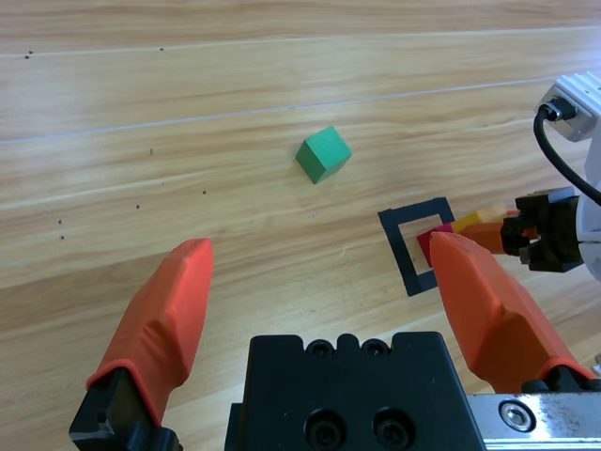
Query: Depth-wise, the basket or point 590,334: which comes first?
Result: I don't see the basket anywhere in the frame.
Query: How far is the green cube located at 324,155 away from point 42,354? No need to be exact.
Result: Estimated: 12 inches.
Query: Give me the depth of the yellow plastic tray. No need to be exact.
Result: I can't answer that: there isn't a yellow plastic tray in the photo.
